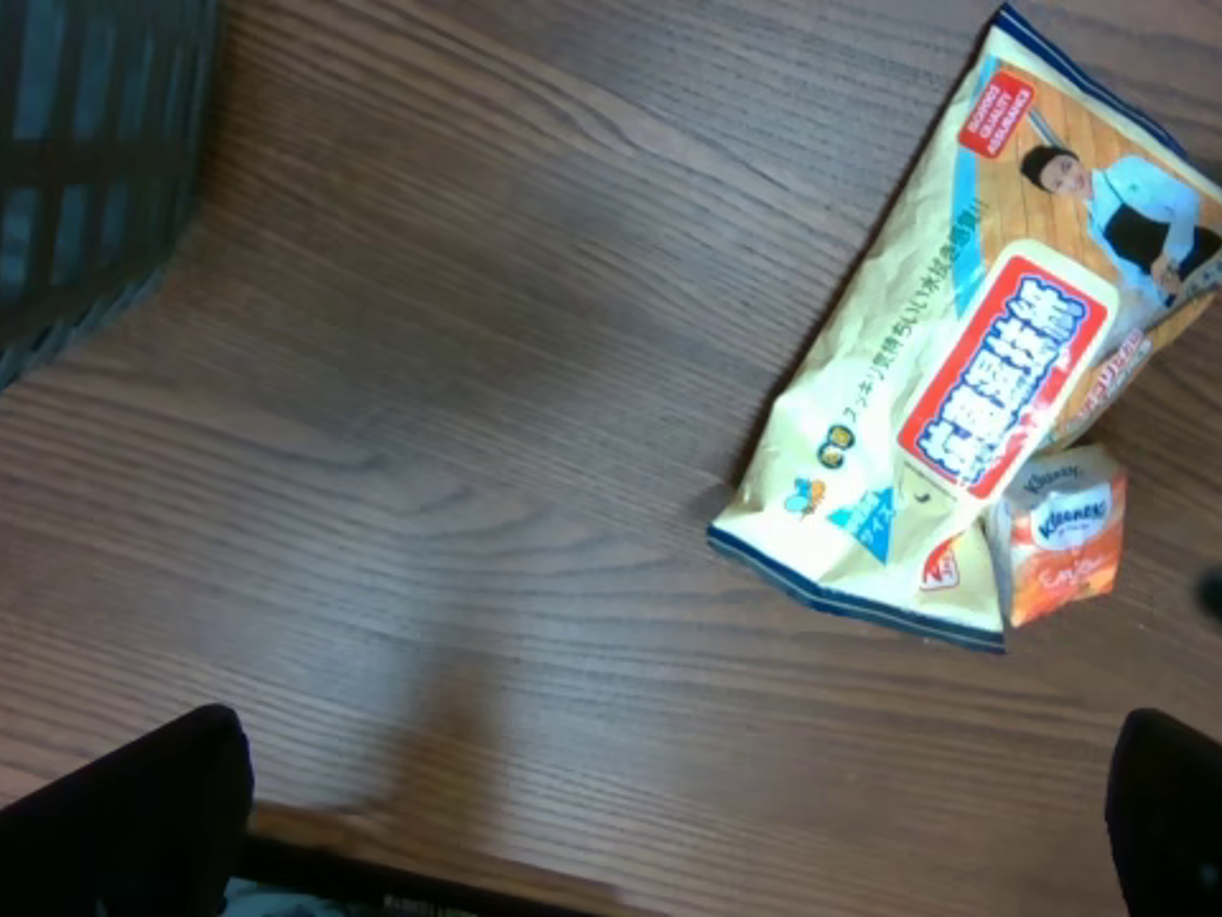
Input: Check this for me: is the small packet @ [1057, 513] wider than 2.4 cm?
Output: Yes
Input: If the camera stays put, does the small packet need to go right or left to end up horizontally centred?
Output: Left
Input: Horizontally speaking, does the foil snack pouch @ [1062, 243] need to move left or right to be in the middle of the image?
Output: Left
